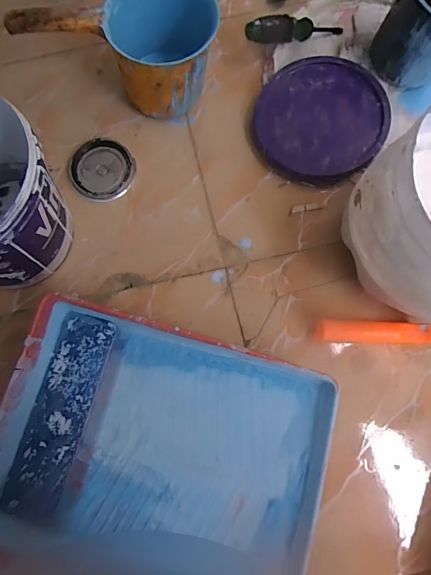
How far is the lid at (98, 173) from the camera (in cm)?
56.1
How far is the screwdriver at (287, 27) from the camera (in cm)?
56.8
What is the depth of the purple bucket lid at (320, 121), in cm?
55.8
